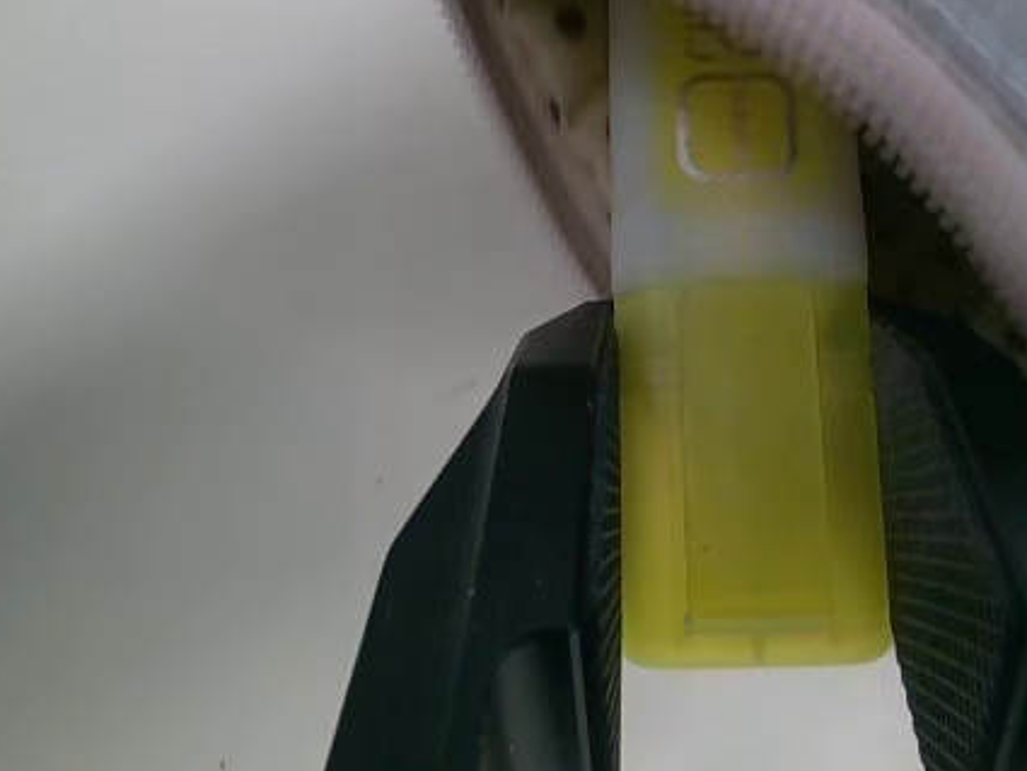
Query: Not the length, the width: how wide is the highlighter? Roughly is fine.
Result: roughly 2 centimeters
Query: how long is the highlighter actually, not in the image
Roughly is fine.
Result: 6 centimeters.
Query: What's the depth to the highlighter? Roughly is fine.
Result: The highlighter sits about 8 centimeters away.
